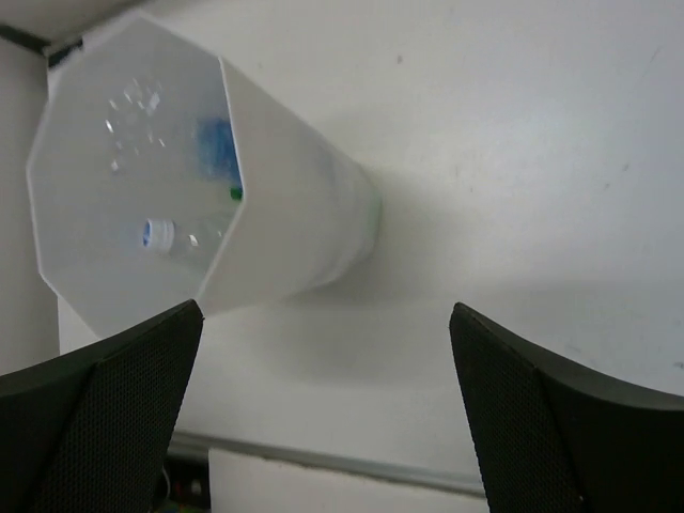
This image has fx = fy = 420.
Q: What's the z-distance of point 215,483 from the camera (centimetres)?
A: 61.4 centimetres or so.
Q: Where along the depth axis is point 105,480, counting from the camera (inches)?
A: Depth: 3.6 inches.
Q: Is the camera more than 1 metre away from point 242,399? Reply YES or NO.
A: NO
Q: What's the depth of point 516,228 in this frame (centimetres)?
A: The camera is 43.1 centimetres from point 516,228.
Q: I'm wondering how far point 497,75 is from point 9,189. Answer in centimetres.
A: That's roughly 86.3 centimetres.
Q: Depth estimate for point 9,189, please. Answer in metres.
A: About 0.779 metres from the camera.
